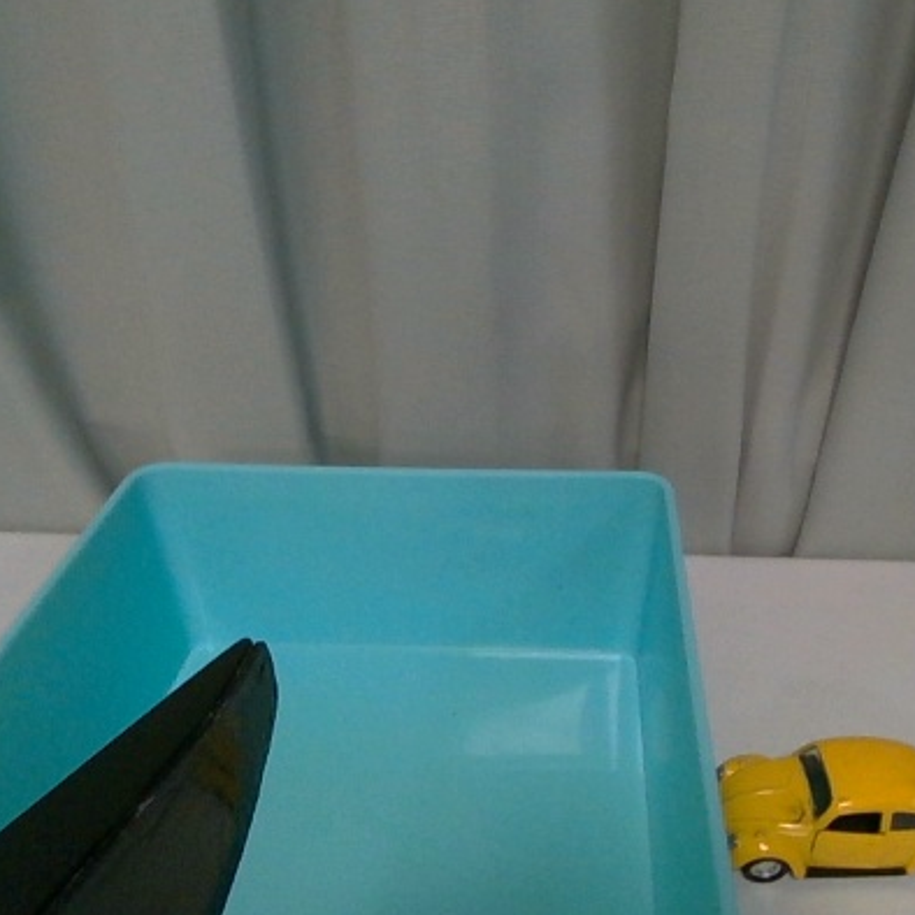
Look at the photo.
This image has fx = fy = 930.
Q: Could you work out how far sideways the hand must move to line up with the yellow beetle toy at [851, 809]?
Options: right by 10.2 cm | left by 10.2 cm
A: right by 10.2 cm
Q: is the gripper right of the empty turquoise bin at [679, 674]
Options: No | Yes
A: No
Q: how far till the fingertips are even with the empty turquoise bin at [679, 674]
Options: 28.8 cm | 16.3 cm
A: 16.3 cm
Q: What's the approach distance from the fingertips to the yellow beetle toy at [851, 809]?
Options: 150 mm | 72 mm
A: 150 mm
